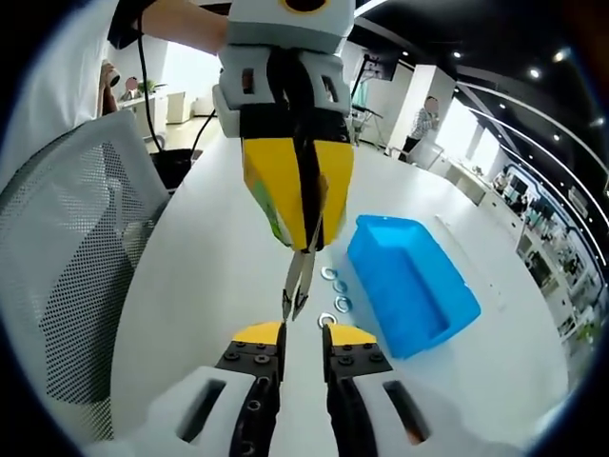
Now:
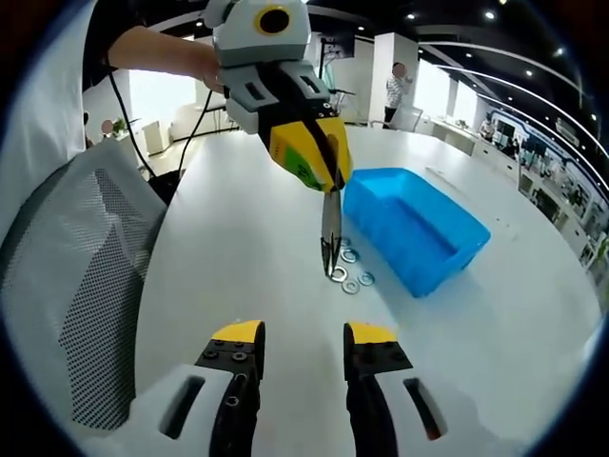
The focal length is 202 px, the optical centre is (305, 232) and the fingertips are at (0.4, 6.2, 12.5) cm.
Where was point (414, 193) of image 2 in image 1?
[420, 250]
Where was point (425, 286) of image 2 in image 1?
[408, 350]
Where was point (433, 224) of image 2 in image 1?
[431, 288]
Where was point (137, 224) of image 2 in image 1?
[135, 205]
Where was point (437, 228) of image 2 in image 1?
[434, 293]
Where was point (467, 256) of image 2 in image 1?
[455, 330]
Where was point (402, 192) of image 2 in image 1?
[408, 245]
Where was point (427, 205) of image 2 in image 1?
[430, 266]
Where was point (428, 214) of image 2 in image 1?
[429, 277]
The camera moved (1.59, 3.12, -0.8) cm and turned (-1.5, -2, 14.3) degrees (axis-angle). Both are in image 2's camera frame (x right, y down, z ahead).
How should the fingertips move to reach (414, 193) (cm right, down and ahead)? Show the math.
Same point in image 1: (420, 250)
Lens distortion: too large to triangulate
Depth ≈ 26.2 cm
Right of the camera ≈ 16.0 cm
Down from the camera ≈ -5.8 cm
From the fingertips = (right, down, depth) - fingertips = (16.0, -5.8, 26.2) - (0.4, 6.2, 12.5) = (15.6, -12.0, 13.7) cm
Between the fingers? no
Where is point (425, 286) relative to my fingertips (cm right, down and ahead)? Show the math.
Same point in image 1: (408, 350)
Lens distortion: too large to triangulate
Depth ≈ 14.7 cm
Right of the camera ≈ 10.4 cm
Down from the camera ≈ 4.6 cm
From the fingertips = (right, down, depth) - fingertips = (10.4, 4.6, 14.7) - (0.4, 6.2, 12.5) = (10.0, -1.6, 2.2) cm
Between the fingers? no
